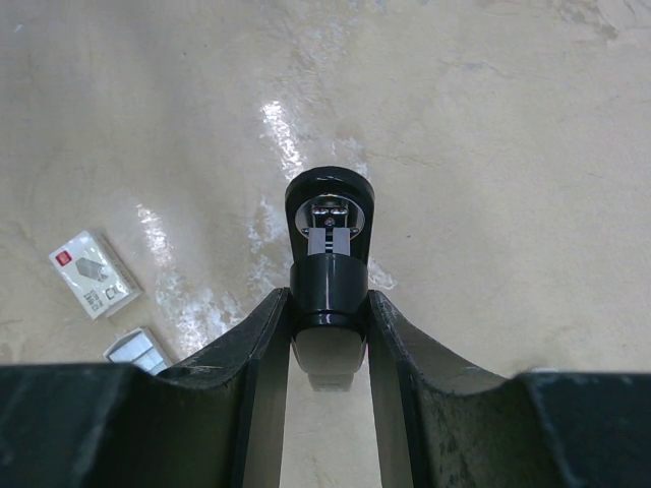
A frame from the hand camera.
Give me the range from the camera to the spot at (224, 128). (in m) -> around 0.302 metres
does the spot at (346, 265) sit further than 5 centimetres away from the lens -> yep
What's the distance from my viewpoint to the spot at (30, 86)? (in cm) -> around 29.5 centimetres
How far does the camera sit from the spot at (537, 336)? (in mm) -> around 298 millimetres
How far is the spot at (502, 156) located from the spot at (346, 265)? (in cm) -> around 23.8 centimetres
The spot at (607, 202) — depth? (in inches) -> around 12.5 inches
